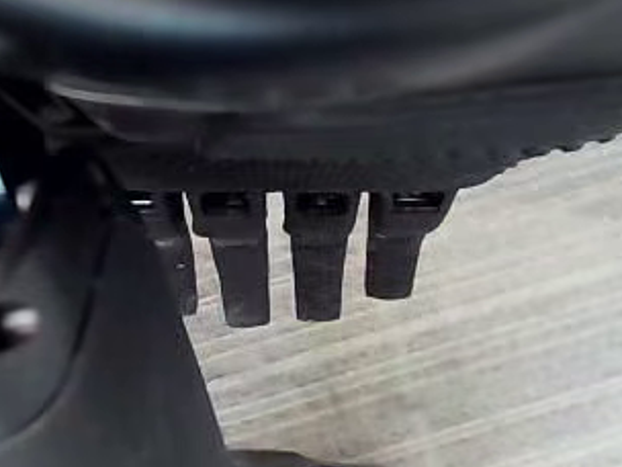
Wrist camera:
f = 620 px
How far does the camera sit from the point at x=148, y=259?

around 0.070 metres

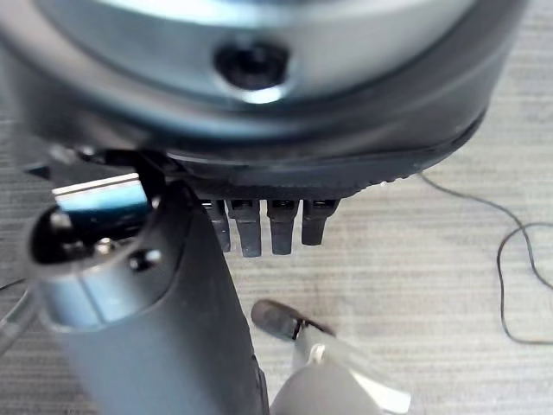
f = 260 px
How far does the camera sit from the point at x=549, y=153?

around 0.643 metres

